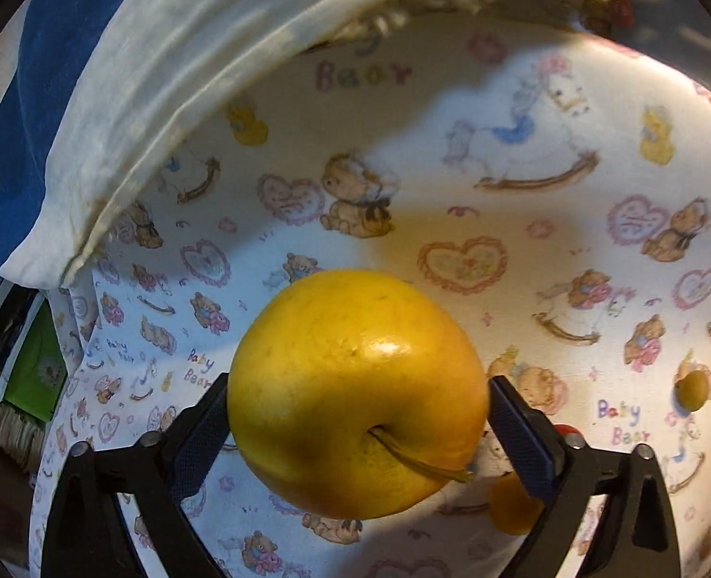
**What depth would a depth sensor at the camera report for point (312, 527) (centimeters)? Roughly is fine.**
11 centimeters.

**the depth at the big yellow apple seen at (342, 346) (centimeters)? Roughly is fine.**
7 centimeters.

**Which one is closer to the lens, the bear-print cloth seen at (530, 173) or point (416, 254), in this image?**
The bear-print cloth seen at (530, 173).

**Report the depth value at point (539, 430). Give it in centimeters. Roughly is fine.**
7 centimeters.

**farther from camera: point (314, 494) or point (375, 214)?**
Point (375, 214).

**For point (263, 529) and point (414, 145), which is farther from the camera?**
Point (263, 529).

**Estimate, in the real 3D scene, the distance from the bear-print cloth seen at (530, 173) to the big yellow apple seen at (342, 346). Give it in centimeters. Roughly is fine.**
7 centimeters.

